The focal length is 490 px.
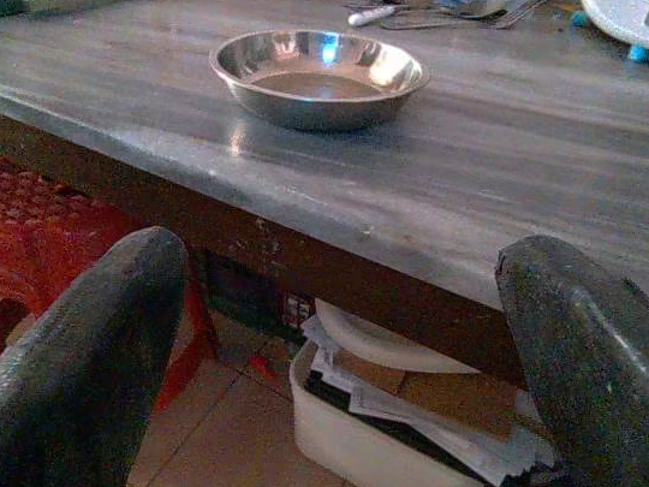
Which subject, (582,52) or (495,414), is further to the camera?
(495,414)

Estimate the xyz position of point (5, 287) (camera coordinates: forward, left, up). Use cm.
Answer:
(58.6, 39.2, -5.5)

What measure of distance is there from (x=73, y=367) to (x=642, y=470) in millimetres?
72

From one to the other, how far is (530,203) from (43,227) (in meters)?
0.541

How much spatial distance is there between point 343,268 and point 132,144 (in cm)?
13.6

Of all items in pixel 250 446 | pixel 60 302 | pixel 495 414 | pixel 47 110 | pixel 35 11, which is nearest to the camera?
pixel 60 302

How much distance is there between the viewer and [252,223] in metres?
0.236

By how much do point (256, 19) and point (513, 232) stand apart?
1.231ft

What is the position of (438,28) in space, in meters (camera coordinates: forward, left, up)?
(0.501, -0.117, 0.222)

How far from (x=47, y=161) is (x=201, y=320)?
596 mm

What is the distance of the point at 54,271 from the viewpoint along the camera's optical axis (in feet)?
1.883

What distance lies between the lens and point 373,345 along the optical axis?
688mm

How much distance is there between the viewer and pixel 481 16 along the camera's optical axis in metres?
0.546

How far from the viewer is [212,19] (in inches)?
18.60

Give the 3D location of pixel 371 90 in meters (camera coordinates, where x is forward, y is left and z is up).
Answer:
(0.331, -0.032, 0.104)

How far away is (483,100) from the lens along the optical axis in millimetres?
347

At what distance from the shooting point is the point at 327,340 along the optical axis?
0.721 meters

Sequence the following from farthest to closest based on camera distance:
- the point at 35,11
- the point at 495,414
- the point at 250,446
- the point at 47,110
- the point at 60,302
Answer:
the point at 250,446 → the point at 495,414 → the point at 35,11 → the point at 47,110 → the point at 60,302

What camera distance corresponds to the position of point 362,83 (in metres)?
0.341

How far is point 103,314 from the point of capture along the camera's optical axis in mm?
67

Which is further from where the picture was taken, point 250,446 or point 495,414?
point 250,446

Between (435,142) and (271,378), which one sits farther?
(271,378)
